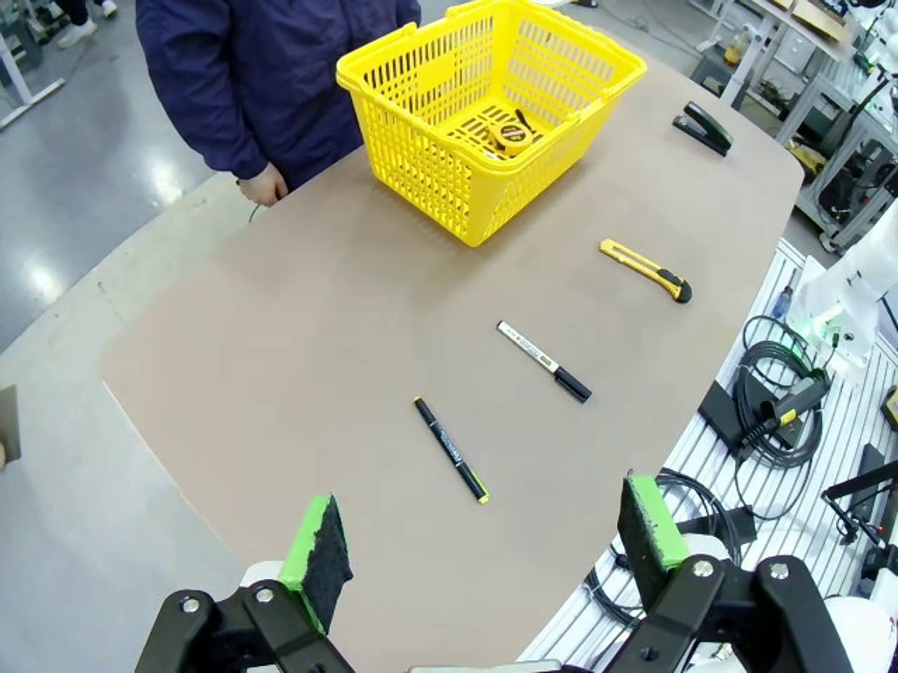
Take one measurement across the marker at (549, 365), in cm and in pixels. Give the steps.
Actual span ≈ 13.7 cm
Endpoints: (499, 322), (587, 398)
Span in the image = √((587 - 499)² + (398 - 322)²) = 116 px
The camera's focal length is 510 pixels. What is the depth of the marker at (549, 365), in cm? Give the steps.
Distance = focal length × actual span / span in the image = 510 × 13.7 / 116 = 60.2 cm
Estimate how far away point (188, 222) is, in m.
1.699
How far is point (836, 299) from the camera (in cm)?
76.3
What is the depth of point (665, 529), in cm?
10.5
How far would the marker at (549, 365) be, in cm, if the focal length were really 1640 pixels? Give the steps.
Distance = focal length × actual span / span in the image = 1640 × 13.7 / 116 = 193.7 cm
